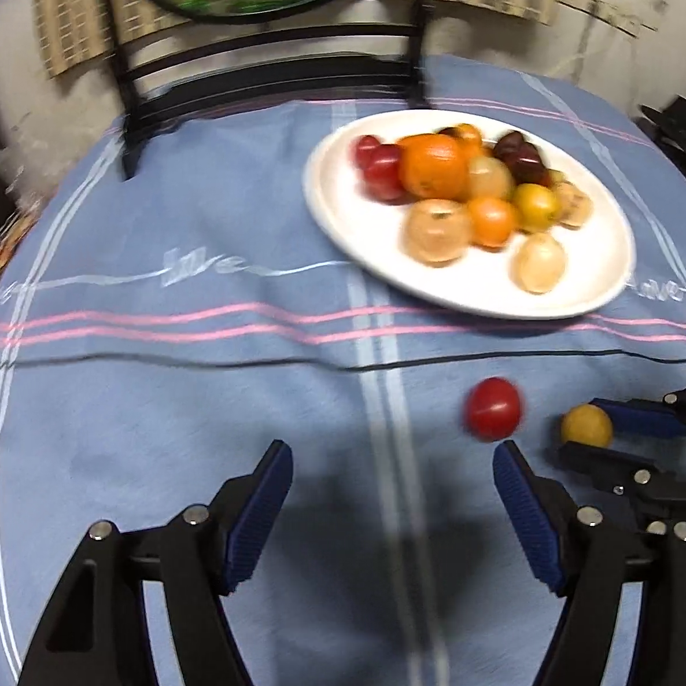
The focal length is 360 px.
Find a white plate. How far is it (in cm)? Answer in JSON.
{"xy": [605, 262], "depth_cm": 22.8}
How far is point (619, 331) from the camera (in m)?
0.219
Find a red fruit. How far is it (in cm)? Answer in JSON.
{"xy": [493, 408], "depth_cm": 16.6}
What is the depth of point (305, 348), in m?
0.190
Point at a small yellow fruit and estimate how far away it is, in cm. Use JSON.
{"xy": [585, 426], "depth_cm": 15.1}
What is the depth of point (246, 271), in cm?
21.0
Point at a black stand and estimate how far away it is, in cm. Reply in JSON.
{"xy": [276, 77], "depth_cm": 29.8}
